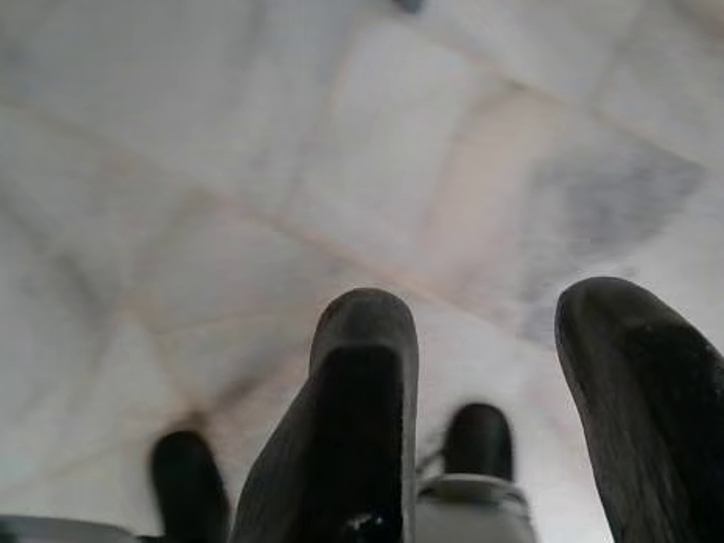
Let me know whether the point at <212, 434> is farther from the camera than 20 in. Yes.
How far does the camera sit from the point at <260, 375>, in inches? 25.7
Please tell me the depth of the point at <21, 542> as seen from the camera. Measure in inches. 13.4
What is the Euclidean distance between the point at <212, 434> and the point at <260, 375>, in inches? 3.1
